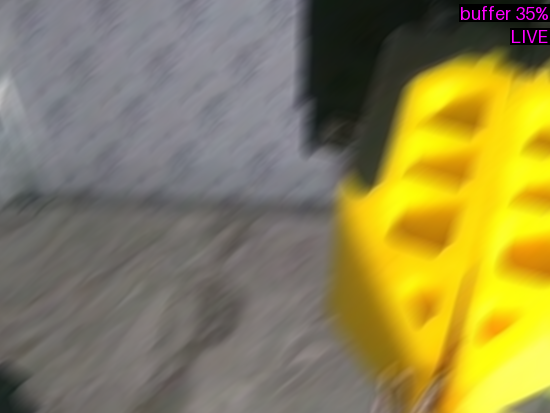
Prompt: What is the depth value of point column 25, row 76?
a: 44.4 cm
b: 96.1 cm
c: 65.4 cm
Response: b

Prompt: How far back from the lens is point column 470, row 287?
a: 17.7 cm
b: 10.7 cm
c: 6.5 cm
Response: b

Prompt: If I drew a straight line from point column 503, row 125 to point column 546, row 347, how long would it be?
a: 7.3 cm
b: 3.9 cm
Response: b

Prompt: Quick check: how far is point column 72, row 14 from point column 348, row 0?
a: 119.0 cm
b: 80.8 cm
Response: b

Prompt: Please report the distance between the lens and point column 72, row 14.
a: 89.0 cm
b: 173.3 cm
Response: a

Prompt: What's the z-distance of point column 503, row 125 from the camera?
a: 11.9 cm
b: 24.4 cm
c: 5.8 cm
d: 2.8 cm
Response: a

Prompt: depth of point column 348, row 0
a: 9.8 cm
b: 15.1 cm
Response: b

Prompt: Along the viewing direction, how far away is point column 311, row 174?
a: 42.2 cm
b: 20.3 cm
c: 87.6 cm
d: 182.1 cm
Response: c

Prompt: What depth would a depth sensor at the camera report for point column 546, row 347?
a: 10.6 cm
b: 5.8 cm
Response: a

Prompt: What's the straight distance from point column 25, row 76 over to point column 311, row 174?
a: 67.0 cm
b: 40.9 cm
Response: b

